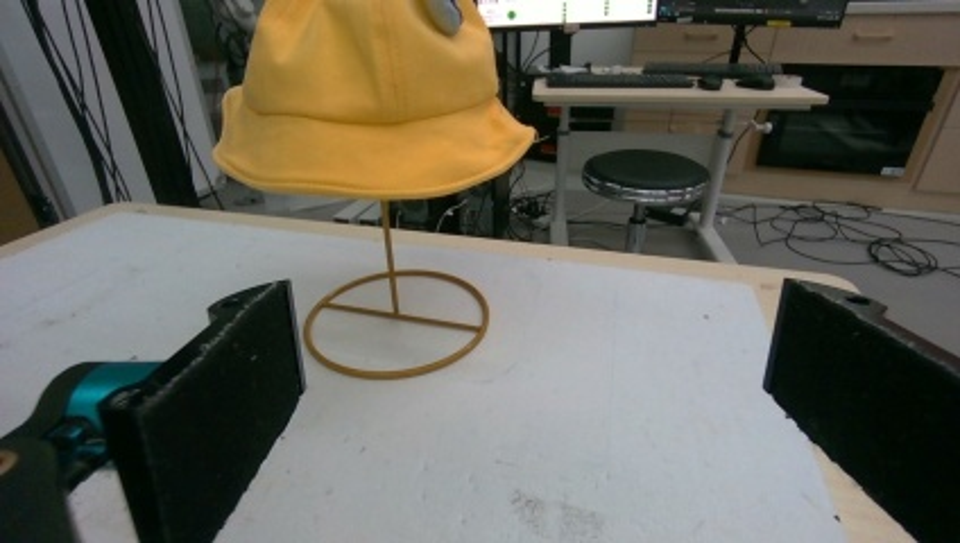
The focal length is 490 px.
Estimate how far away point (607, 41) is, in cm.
247.7
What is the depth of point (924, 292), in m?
1.62
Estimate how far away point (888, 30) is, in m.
1.96
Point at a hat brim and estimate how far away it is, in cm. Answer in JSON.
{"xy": [297, 154], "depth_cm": 26.7}
